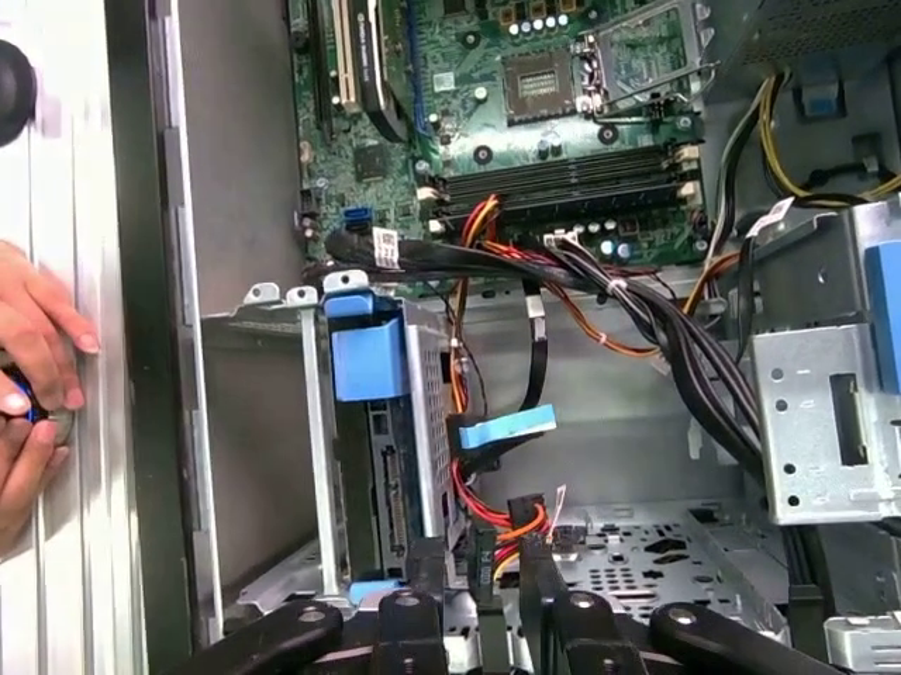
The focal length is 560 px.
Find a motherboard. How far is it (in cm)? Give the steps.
Position in the image: (549, 106)
Edges: (299, 132), (701, 132)
Span in the image = 701 − 299 = 402 px
Real span ≈ 24.8 cm
Depth = focal length × real span ÷ span in the image = 560 × 24.8 ÷ 402 = 34.5 cm
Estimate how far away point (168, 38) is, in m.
0.214
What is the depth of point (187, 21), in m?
0.258
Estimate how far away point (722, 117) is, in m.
0.326
